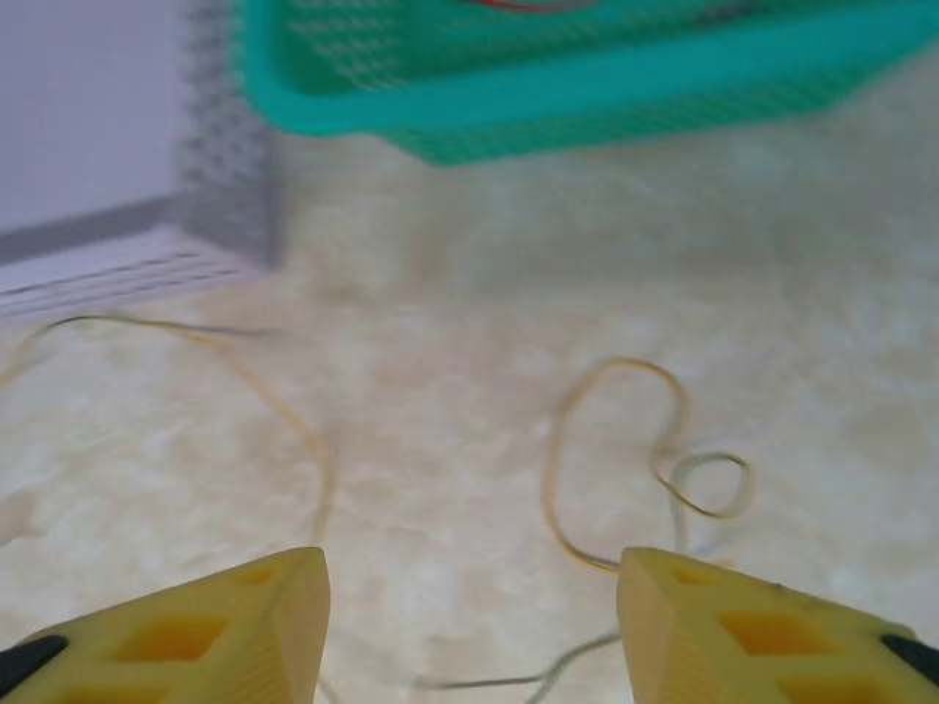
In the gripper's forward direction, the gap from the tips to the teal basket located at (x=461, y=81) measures 4.7 in.
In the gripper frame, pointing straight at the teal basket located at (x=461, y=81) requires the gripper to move up.
